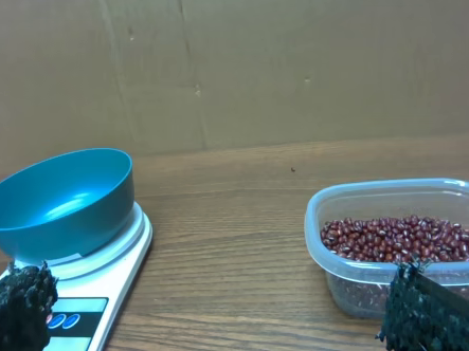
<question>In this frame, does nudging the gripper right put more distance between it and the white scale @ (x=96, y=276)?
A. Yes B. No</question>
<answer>A.</answer>
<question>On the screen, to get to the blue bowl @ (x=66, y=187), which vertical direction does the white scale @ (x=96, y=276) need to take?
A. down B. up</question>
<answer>B.</answer>
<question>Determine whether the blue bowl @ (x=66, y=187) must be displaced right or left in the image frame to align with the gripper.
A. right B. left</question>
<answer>A.</answer>
